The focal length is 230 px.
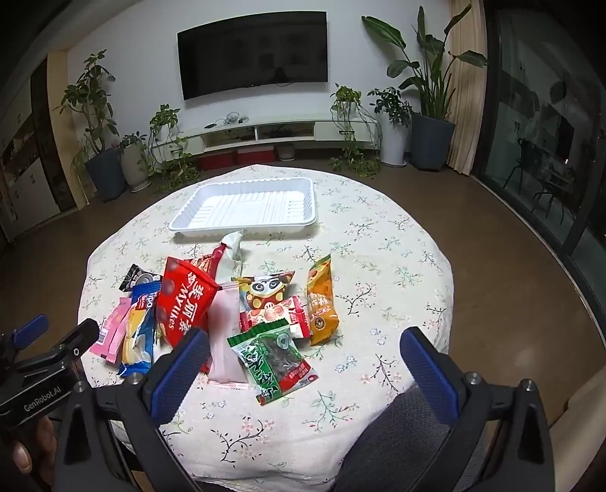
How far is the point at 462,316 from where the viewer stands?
0.892 metres

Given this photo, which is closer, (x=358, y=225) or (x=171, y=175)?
(x=358, y=225)

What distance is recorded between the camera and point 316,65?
174.1 cm

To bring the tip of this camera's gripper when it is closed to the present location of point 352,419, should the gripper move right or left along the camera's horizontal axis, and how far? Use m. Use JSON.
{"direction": "right", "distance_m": 0.045}

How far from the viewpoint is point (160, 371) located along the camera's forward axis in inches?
2.70

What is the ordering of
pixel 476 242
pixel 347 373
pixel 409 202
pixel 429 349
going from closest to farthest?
pixel 429 349 < pixel 347 373 < pixel 476 242 < pixel 409 202

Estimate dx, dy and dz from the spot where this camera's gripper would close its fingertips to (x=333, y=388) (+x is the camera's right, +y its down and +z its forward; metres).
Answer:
(0.028, 0.090, 0.078)

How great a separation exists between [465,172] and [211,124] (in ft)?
9.722

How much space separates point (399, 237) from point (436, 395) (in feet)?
1.174

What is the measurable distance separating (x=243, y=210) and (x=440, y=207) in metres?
1.696

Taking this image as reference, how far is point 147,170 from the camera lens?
1.787 metres

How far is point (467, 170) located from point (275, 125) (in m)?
2.339

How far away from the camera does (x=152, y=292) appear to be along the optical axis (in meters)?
0.260

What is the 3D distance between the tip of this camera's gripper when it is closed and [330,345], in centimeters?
13.4

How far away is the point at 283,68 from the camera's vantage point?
1717mm

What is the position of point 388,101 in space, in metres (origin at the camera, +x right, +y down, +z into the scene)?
(0.886, -1.700, 1.901)

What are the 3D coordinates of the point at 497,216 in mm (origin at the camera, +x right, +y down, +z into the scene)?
(1803, -431, 1578)

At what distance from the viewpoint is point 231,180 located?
0.584m

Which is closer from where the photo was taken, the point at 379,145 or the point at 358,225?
the point at 358,225

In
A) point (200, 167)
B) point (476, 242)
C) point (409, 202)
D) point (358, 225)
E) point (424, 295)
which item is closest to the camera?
point (424, 295)

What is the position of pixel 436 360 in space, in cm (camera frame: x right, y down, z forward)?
(5.3, 3.9, 7.6)

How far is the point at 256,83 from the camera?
5.805 feet

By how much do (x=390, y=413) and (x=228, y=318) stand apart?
18.4 cm

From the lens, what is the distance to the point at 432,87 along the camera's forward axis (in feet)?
5.813

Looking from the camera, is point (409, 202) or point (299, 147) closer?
point (409, 202)

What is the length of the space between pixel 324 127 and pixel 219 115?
3.529 feet

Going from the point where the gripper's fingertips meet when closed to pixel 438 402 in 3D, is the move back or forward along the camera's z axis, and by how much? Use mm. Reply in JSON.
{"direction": "back", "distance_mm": 63}
